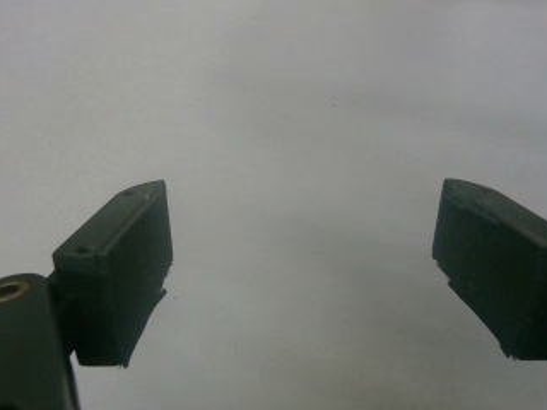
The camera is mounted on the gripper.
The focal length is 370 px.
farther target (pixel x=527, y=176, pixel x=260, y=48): Pixel x=260, y=48.
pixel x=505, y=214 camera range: 8.0 cm.
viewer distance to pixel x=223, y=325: 14.0 cm.
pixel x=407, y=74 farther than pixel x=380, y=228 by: 2.7 cm.
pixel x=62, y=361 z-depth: 5.3 cm.
